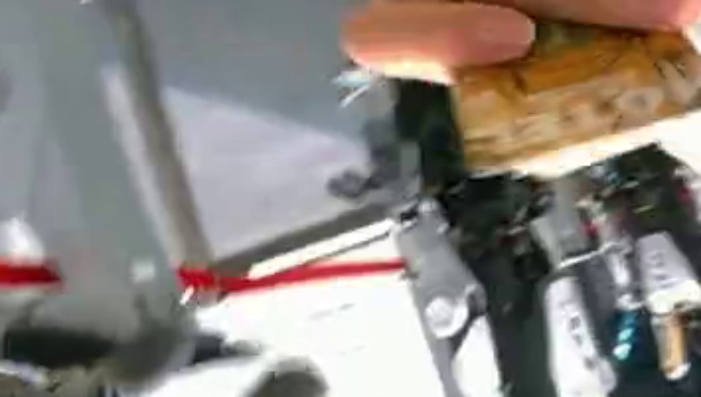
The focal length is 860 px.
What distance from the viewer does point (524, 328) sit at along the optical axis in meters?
1.845

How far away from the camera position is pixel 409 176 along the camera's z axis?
1945 millimetres

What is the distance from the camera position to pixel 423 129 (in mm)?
2018

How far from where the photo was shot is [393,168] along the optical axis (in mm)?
1953

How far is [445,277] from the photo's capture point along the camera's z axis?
177.9 cm

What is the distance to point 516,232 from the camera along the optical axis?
2.014 m

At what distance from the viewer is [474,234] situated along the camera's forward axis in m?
1.926

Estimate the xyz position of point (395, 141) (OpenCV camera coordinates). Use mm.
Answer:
(102, -132, 1998)

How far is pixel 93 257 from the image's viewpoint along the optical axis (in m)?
1.232

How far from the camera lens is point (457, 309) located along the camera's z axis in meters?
1.749
